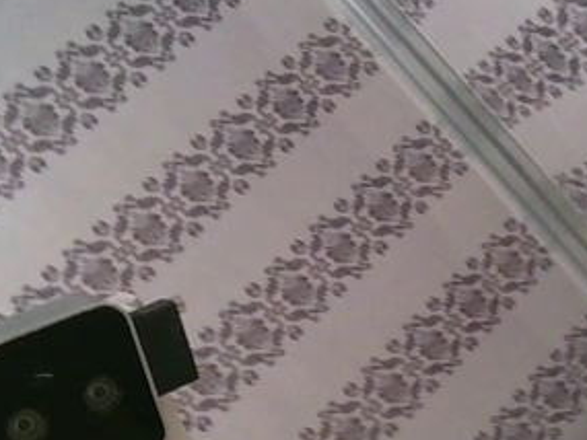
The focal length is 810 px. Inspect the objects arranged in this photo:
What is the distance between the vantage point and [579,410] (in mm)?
813

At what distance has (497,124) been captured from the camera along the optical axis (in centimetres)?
80.9

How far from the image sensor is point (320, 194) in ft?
2.62

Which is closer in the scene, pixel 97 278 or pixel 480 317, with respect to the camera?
pixel 97 278

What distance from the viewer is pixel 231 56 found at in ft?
2.64

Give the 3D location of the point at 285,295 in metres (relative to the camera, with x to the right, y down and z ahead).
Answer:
(-0.007, 0.073, 0.779)

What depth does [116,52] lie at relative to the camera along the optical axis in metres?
0.79

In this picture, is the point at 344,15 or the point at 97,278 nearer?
the point at 97,278

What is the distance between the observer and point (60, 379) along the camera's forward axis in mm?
192

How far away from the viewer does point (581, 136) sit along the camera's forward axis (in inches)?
28.27

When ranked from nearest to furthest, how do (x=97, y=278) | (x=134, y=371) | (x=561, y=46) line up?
(x=134, y=371) < (x=561, y=46) < (x=97, y=278)

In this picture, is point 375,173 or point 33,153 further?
point 375,173

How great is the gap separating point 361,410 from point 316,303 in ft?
0.37

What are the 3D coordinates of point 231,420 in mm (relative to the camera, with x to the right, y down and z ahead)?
(-57, 188, 754)

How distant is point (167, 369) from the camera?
0.21m

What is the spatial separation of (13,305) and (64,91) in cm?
19.8

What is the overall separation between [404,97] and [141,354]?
26.00 inches

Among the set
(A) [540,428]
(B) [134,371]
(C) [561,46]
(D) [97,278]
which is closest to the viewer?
(B) [134,371]

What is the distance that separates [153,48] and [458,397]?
1.465ft

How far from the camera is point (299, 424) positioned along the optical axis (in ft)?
2.50

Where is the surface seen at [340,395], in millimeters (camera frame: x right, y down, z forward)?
(46, 171, 774)

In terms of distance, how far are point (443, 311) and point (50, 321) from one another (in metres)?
0.65

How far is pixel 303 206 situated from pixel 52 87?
0.25 m
